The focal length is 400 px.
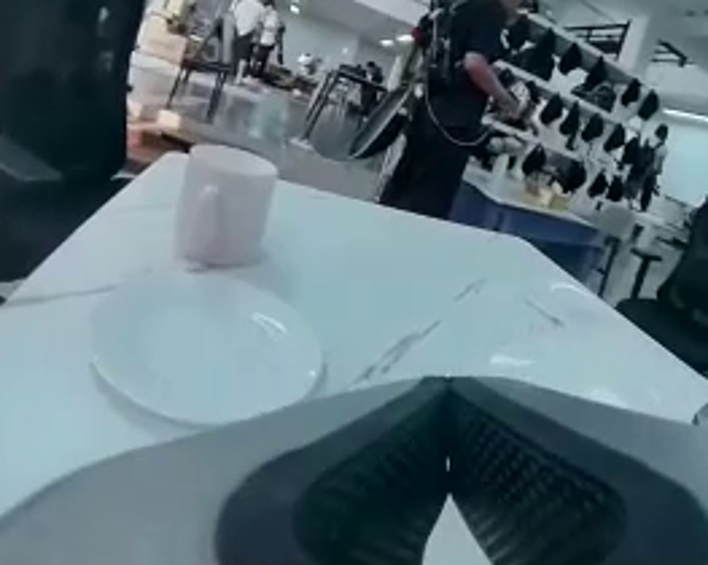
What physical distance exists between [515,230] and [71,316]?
176.6cm

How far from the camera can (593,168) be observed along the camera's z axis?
2921mm

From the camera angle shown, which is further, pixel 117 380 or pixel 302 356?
pixel 302 356

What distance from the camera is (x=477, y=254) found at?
0.647 m

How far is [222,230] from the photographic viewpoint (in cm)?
35.7

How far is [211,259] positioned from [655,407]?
1.479 ft

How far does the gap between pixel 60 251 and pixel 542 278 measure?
625 millimetres

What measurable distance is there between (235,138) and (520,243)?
108.61 inches

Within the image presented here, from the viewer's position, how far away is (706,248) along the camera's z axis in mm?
1529

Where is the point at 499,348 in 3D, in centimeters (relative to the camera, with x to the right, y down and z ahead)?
(14.2, 7.0, 39.7)

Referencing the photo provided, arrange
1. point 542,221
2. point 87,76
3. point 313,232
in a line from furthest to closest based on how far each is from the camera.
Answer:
point 542,221 > point 87,76 > point 313,232

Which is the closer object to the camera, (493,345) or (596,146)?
(493,345)

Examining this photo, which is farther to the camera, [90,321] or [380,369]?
[380,369]

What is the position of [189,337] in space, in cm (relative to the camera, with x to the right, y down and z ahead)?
(-10.9, 3.9, 27.8)

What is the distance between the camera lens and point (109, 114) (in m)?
1.023

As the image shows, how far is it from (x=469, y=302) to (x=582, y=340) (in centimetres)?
15.0

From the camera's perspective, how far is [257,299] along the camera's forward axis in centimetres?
34.1

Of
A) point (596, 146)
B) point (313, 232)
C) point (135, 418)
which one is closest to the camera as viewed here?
point (135, 418)

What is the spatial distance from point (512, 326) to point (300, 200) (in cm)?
35.8

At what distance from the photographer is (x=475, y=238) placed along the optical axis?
2.370 feet

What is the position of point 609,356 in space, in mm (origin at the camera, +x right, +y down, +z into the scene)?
(294, 101, 430)

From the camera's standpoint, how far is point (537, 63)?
2.467m

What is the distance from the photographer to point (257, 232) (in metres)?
0.392
